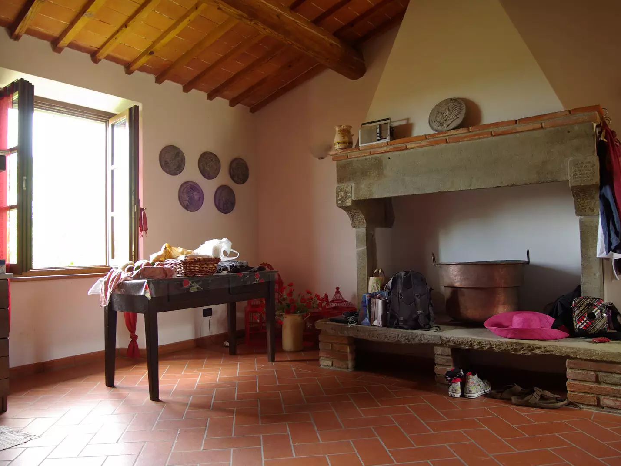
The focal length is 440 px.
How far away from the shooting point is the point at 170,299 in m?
3.27

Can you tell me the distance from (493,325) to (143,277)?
2659mm

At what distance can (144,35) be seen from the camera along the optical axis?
13.3 ft

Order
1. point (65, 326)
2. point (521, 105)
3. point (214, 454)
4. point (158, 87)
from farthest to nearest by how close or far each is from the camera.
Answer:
point (158, 87) > point (65, 326) > point (521, 105) > point (214, 454)

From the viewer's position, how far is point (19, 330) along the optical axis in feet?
12.2

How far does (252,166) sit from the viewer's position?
5830 mm

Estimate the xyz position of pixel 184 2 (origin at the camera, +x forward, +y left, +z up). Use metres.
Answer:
(3.74, 1.08, 1.97)

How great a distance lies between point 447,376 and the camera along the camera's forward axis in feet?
10.6

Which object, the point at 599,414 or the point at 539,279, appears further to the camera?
the point at 539,279

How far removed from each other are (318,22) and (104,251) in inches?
129

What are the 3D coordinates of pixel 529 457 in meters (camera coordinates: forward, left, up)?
(2.27, -1.12, -1.14)

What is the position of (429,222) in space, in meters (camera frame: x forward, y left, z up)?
(4.45, -1.20, 0.10)

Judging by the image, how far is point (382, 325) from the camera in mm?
3700

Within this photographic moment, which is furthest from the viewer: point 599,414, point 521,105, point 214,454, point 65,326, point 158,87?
point 158,87

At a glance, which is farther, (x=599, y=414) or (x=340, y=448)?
(x=599, y=414)

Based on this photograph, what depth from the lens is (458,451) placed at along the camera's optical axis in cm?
234

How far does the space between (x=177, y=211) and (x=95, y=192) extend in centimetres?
89

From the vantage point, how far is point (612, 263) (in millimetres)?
3235

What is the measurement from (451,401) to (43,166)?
13.9 feet

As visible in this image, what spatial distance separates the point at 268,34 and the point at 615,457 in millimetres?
3886

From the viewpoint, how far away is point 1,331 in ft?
9.84

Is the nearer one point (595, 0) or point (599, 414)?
point (599, 414)

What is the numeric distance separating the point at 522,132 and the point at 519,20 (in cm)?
134
